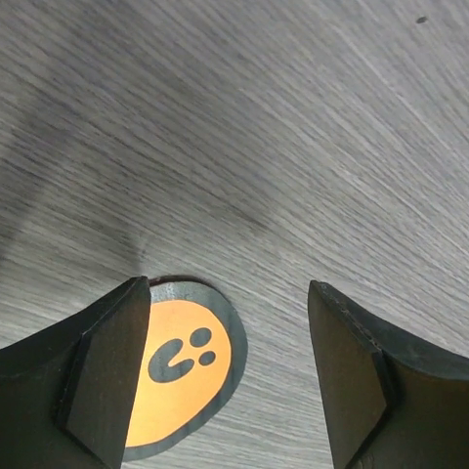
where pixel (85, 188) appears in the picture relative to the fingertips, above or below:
above
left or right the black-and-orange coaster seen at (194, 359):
left
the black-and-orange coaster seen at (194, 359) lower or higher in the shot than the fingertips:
lower
